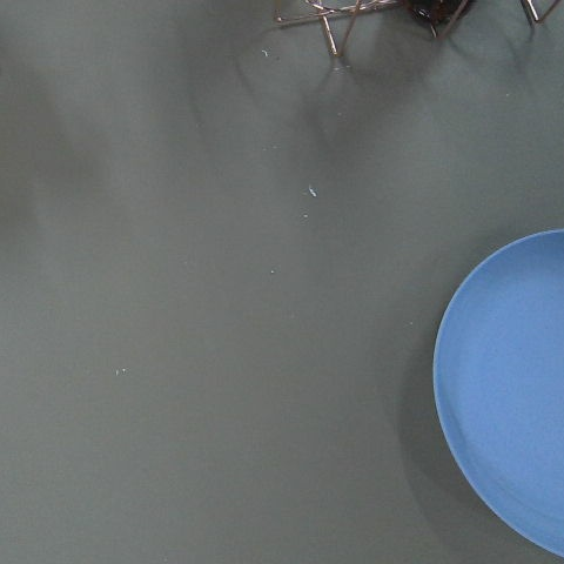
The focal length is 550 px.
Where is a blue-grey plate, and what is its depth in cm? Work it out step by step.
Location: (507, 364)
Edges: (507, 246), (507, 522)
Apparent span = 522 - 246 = 276 px
Physical span ≈ 18.0 cm
Distance from the camera = focal length · physical span / apparent span = 550 · 18.0 / 276 = 35.9 cm
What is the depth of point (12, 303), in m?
0.408
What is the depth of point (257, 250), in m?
0.410
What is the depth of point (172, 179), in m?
0.426
